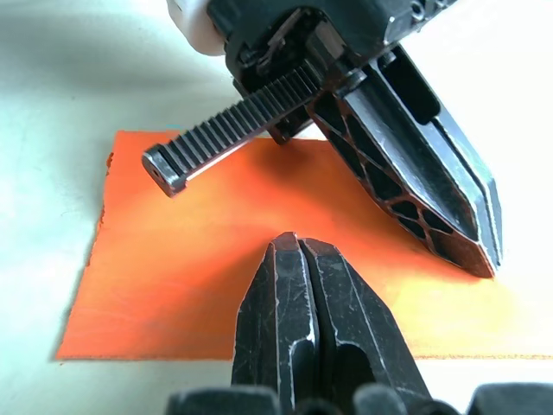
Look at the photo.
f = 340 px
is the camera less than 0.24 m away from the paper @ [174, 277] yes
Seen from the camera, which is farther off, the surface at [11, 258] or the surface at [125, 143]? the surface at [125, 143]
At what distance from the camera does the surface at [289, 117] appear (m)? about 0.113 m
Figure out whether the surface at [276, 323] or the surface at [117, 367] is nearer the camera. the surface at [276, 323]
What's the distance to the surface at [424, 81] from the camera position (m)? about 0.094 m
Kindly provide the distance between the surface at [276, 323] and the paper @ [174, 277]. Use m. about 0.049 m
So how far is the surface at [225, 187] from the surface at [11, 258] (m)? about 0.069 m
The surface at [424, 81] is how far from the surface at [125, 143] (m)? about 0.103 m
